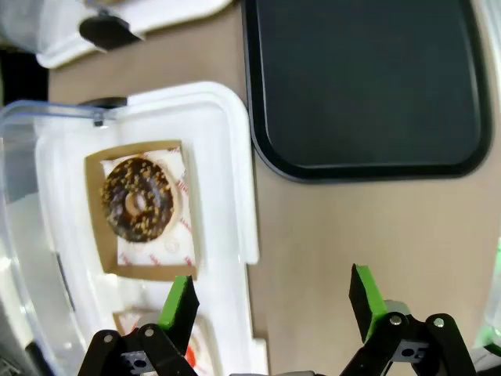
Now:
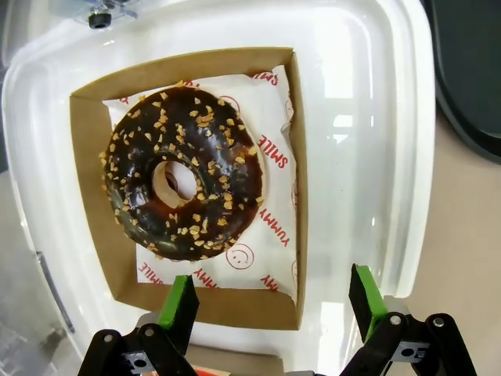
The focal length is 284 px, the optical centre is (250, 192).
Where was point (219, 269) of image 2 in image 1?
[161, 254]
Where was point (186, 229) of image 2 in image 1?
[139, 225]
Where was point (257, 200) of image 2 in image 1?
[171, 209]
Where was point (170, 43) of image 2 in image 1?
[133, 132]
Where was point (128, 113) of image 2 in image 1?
[114, 170]
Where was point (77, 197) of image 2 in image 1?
[83, 216]
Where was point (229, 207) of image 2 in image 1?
[157, 213]
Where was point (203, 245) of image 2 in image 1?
[147, 233]
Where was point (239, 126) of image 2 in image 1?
[162, 175]
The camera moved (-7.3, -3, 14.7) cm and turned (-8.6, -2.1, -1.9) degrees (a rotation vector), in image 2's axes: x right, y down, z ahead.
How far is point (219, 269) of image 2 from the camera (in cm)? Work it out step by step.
In image 1: (161, 254)
Lens distortion: small
Without the rotation = (161, 254) rotated by (8.6, 2.1, 1.9) degrees = (173, 207)
Disparity in y = 207 - 269 = -62 px
Pixels from centre = 207 - 192 = 15 px
Depth = (focal length * move down - pixels from centre * move ahead) / disparity = (284 * (-3) - 15 * 14.7) / (-62) = (-852 - 220.5) / (-62) = -1072.5 / (-62) = 17.3 cm
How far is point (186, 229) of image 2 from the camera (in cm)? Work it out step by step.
In image 1: (139, 225)
Lens distortion: too large to triangulate
Estimated depth: about 13.6 cm
